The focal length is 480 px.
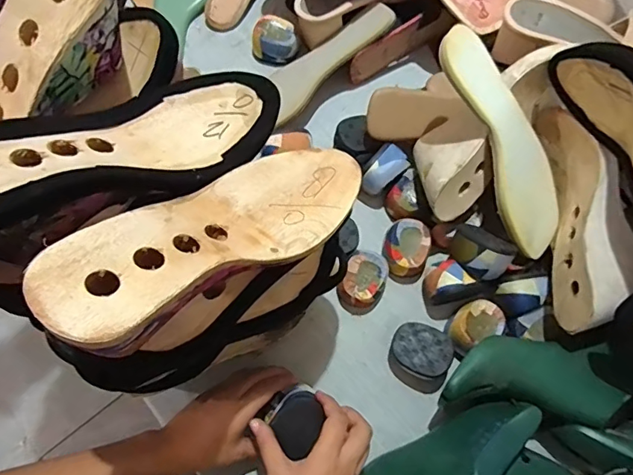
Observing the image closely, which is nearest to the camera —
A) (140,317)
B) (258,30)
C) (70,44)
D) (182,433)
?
(140,317)

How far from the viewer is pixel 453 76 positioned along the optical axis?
1.539 feet

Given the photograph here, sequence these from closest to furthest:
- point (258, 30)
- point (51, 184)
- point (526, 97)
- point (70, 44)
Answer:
point (51, 184) < point (70, 44) < point (526, 97) < point (258, 30)

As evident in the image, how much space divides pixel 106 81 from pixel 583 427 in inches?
20.82

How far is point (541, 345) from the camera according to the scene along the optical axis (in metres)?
0.482

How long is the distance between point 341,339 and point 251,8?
466mm

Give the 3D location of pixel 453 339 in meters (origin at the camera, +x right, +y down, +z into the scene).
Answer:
(0.142, 0.108, 0.519)

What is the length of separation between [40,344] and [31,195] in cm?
110.4

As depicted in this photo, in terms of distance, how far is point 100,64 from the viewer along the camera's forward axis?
0.359 metres

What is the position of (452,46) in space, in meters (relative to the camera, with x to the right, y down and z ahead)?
(0.124, -0.177, 0.464)

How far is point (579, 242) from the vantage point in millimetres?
486

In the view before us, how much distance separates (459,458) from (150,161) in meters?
0.370

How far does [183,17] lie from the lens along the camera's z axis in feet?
2.169

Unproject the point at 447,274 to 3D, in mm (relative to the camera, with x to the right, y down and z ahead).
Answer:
(136, 39, 520)

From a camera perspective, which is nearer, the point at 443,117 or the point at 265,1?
the point at 443,117

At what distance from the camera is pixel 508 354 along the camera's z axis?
47.1cm

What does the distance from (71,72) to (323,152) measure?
190 mm

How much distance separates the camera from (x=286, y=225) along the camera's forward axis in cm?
34.1

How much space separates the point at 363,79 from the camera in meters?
0.640

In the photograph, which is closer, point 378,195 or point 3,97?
point 3,97

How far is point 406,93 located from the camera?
1.797 feet

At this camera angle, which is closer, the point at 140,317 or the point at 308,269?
the point at 140,317

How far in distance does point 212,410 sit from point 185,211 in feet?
0.750
